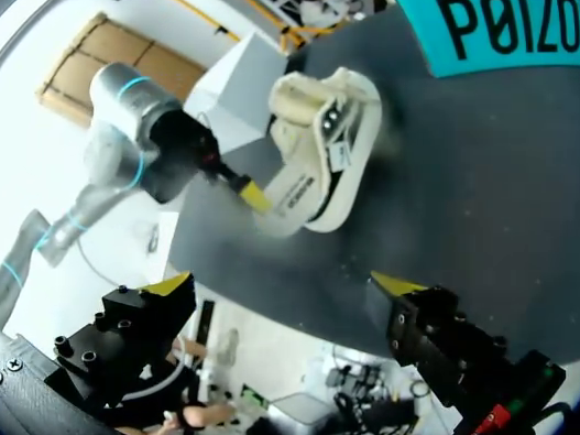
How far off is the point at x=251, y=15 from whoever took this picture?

About 159.4 cm from the camera.

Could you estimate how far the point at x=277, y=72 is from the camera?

It's roughly 55.0 cm from the lens.

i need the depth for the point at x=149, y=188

Somewhere near 24.5 cm.

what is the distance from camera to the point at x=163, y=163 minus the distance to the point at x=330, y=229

That's about -6.8 cm.

